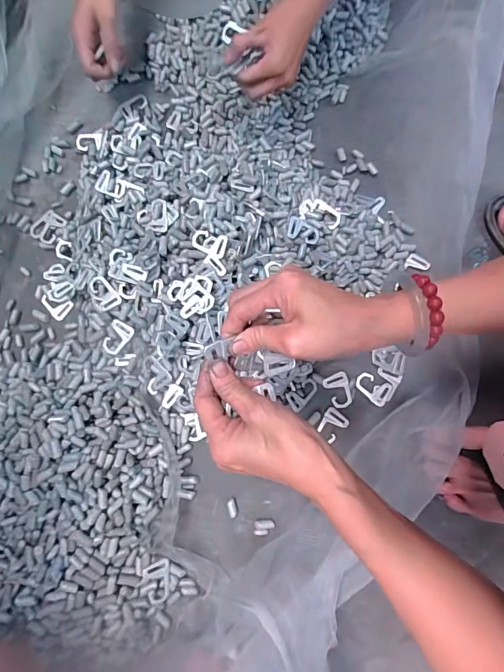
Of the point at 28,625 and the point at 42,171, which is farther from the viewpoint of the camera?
the point at 42,171

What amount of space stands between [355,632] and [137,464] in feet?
1.00

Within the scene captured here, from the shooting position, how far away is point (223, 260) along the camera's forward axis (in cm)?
49.0

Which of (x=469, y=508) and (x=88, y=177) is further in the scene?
(x=88, y=177)

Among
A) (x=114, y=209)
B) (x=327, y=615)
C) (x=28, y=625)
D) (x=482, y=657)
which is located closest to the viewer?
(x=482, y=657)

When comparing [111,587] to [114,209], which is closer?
[111,587]

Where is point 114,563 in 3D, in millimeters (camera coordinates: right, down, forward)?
(-151, 251, 441)

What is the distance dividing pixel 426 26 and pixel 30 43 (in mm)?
552

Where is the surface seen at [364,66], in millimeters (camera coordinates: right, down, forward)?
(160, -384, 569)

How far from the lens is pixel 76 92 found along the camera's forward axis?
1.943ft

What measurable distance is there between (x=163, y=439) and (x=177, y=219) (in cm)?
27.5

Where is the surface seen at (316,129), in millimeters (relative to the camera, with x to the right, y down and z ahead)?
(92, -293, 568)

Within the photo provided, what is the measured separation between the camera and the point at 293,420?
0.932ft

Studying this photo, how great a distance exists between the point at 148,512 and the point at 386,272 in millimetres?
412

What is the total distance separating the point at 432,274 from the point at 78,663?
1.973 feet

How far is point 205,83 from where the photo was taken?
22.24 inches

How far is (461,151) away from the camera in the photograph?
509 millimetres

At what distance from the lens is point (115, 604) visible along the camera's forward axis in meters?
0.43

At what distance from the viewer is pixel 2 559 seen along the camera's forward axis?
17.94 inches

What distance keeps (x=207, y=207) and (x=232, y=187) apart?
4.7cm

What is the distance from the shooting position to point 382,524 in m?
0.27

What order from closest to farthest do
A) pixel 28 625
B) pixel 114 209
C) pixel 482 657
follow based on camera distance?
pixel 482 657 → pixel 28 625 → pixel 114 209

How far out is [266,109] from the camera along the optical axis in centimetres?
56.7
